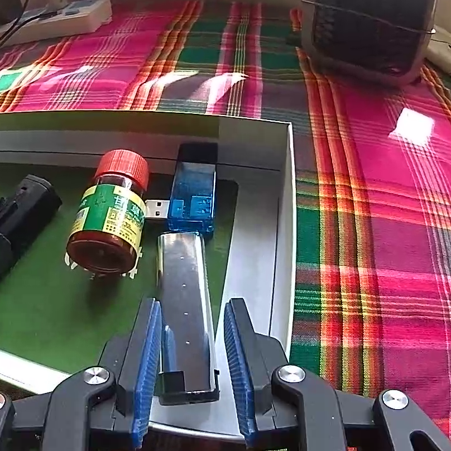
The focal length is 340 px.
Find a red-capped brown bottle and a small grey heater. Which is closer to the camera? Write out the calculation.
Red-capped brown bottle: at (110, 212), depth ≈ 14.5 cm
Small grey heater: at (369, 5), depth ≈ 20.9 cm
Comparison: 14.5 < 20.9
Closer to the camera: red-capped brown bottle
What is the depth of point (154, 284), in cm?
15.8
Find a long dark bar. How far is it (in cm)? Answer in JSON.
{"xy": [185, 295], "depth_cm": 14.1}
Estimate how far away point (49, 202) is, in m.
0.175
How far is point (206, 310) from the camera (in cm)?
13.7
